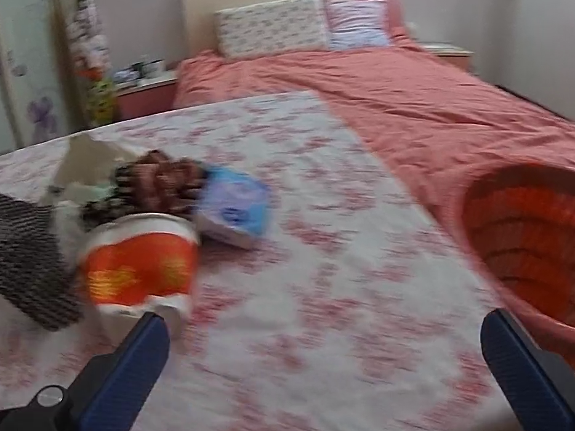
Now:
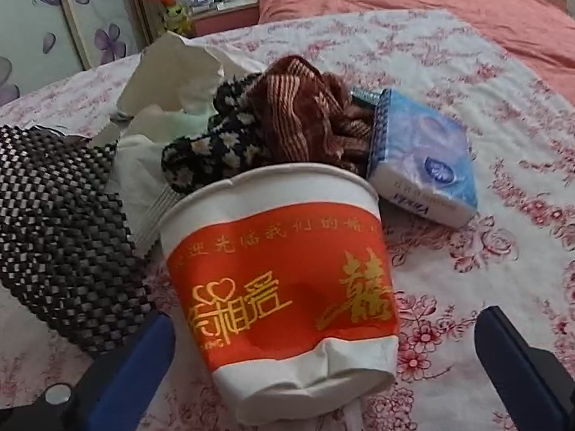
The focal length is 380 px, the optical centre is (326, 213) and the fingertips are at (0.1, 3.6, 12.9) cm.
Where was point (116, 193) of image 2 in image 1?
[54, 234]
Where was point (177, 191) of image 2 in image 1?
[89, 232]
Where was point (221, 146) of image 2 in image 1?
[110, 205]
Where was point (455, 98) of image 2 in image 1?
[281, 166]
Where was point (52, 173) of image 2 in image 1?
[15, 222]
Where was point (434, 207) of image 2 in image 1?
[231, 236]
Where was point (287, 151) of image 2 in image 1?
[146, 207]
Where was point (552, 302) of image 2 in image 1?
[303, 287]
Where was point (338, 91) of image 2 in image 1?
[188, 169]
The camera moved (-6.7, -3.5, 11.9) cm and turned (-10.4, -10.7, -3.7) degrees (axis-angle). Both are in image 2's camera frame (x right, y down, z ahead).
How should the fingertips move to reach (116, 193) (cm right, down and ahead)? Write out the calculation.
In image 1: (54, 234)
Lens distortion: too large to triangulate
Depth ≈ 16.6 cm
Right of the camera ≈ -10.4 cm
Down from the camera ≈ -1.0 cm
From the fingertips = (right, down, depth) - fingertips = (-10.4, -1.0, 16.6) - (0.1, 3.6, 12.9) = (-10.5, -4.6, 3.7) cm
Between the fingers? no
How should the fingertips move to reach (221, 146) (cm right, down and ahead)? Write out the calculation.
In image 1: (110, 205)
Lens distortion: too large to triangulate
Depth ≈ 15.9 cm
Right of the camera ≈ -4.6 cm
Down from the camera ≈ -2.9 cm
From the fingertips = (right, down, depth) - fingertips = (-4.6, -2.9, 15.9) - (0.1, 3.6, 12.9) = (-4.7, -6.5, 3.0) cm
Between the fingers? no
